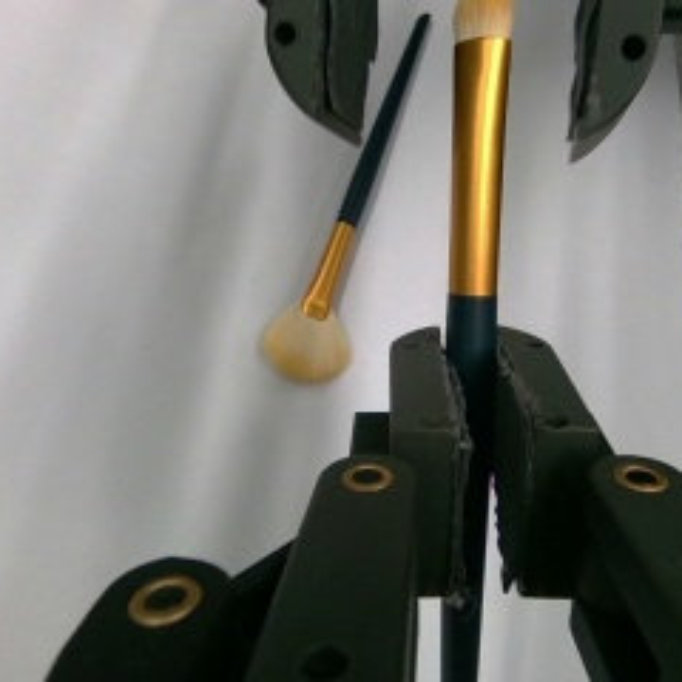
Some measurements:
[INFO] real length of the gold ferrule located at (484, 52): 3.7 centimeters
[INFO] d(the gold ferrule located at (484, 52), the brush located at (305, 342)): 11.8 centimeters
